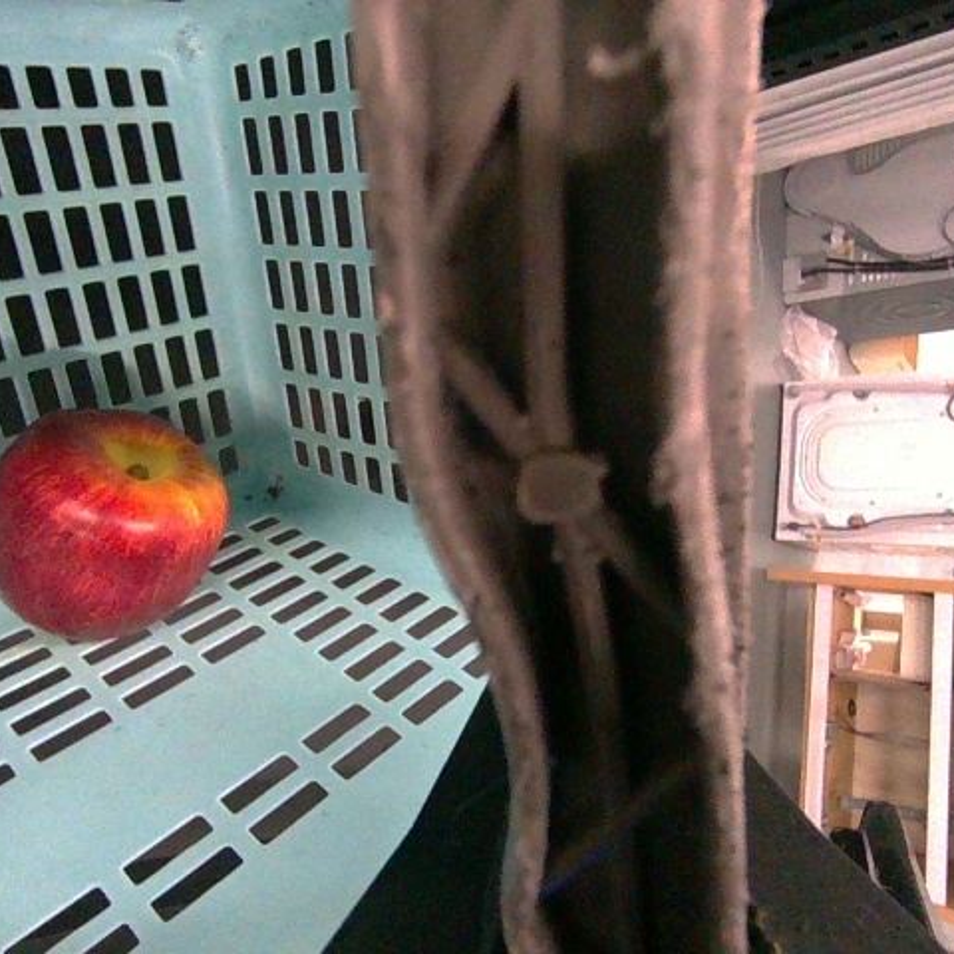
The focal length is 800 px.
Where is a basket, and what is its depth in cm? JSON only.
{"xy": [106, 795], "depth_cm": 23.4}
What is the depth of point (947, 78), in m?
0.710
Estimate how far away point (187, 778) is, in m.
0.241
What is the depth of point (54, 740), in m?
0.252
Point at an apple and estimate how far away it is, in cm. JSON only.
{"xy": [98, 519], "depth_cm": 24.0}
